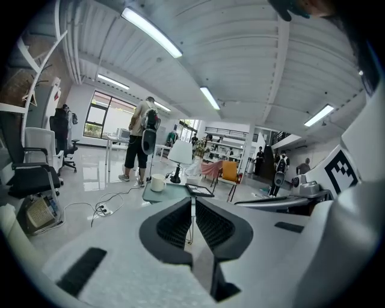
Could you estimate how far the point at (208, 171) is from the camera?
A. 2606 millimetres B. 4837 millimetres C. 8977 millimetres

A.

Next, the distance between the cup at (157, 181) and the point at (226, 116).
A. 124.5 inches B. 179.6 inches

B.

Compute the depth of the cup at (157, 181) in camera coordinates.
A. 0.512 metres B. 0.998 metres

A.

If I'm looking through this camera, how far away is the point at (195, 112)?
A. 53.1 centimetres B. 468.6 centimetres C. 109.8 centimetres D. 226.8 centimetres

B.

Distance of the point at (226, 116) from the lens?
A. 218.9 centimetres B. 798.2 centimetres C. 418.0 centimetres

C.

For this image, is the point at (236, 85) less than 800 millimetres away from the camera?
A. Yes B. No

B.

